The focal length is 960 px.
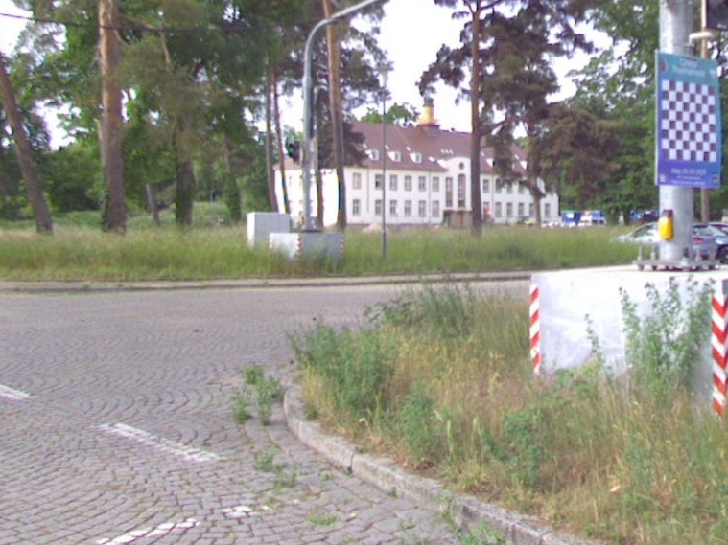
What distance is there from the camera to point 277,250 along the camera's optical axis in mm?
24866

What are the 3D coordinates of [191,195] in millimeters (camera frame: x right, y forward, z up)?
(-6429, 37198, 2872)

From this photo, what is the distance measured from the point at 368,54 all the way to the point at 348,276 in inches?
1678

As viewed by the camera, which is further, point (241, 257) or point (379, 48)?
point (379, 48)

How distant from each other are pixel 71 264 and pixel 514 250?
12.0 m

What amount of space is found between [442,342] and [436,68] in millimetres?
32037

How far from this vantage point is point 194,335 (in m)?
13.0

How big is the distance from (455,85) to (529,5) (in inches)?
194

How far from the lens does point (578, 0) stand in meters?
36.0

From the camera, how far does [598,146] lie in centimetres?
3591

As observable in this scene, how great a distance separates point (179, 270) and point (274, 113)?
162 ft

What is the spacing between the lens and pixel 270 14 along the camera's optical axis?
38.2 m

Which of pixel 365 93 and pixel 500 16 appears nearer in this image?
pixel 500 16

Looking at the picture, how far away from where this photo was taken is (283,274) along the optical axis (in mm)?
24648

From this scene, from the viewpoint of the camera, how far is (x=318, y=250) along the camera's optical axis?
24967 millimetres

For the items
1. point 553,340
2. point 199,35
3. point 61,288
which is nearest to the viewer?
point 553,340

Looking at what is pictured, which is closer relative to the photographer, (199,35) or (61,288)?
(61,288)

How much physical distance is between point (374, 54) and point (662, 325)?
5944cm

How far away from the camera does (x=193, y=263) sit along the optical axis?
24.9 metres

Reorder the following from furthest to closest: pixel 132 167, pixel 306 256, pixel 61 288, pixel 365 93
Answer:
pixel 365 93 → pixel 132 167 → pixel 306 256 → pixel 61 288

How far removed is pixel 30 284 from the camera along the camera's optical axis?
24024 millimetres

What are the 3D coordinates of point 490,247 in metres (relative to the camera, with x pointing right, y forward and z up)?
(3.72, 27.63, 0.70)

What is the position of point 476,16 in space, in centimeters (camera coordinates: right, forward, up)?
(465, 3863, 1025)
